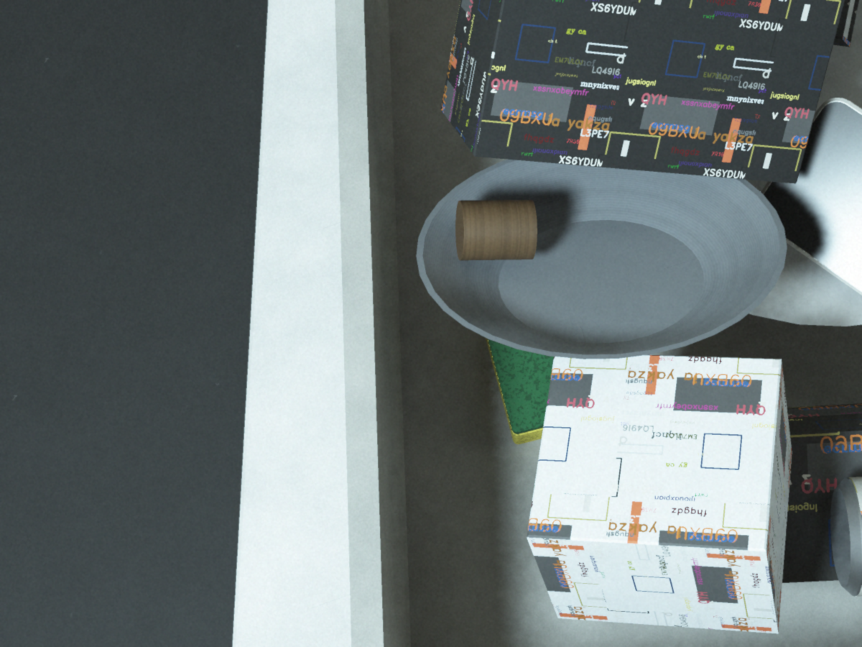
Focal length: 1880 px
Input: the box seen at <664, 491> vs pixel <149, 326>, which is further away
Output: Pixel <149, 326>
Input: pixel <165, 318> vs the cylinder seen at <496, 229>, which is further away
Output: Pixel <165, 318>
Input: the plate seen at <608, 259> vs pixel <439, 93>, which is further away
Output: Pixel <439, 93>
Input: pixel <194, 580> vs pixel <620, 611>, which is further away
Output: Pixel <194, 580>
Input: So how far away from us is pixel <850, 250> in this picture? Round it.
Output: Around 91 centimeters
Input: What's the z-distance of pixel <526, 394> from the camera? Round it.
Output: Around 95 centimeters
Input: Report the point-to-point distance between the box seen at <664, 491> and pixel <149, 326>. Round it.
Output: Around 112 centimeters
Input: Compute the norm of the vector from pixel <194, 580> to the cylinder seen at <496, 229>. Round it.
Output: Around 97 centimeters
